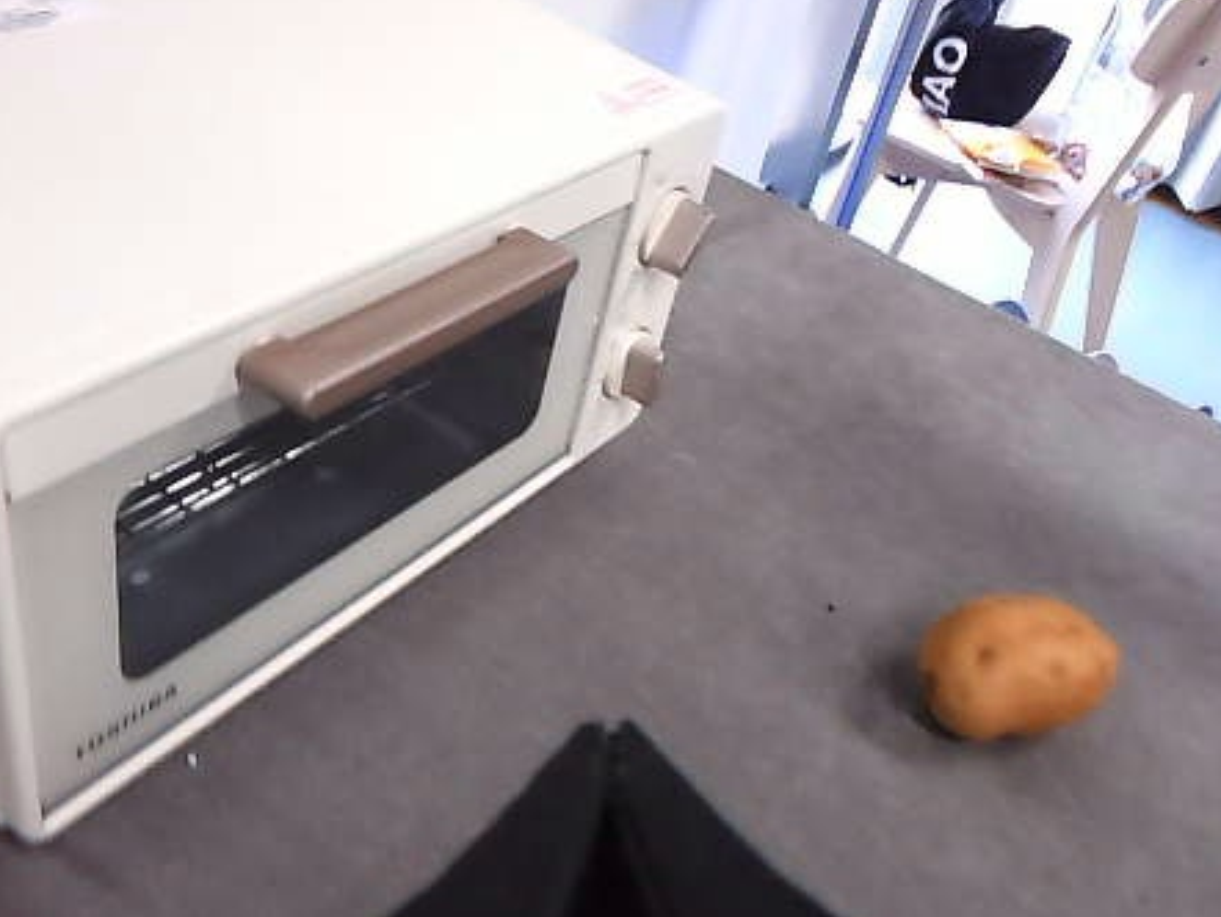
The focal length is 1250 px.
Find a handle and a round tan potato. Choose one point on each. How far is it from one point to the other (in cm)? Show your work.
Handle: pixel (319, 371), depth: about 36.4 cm
Round tan potato: pixel (1012, 664), depth: about 54.7 cm
Difference across the image: about 28.1 cm
Depth difference = 54.7 - 36.4 = 18.3 cm
Straight-line distance = sqrt(difference across the image^2 + depth difference^2) = sqrt(28.1^2 + 18.3^2) = 33.5 cm
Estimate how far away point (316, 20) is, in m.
0.512
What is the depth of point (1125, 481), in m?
0.764
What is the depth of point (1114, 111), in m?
1.794
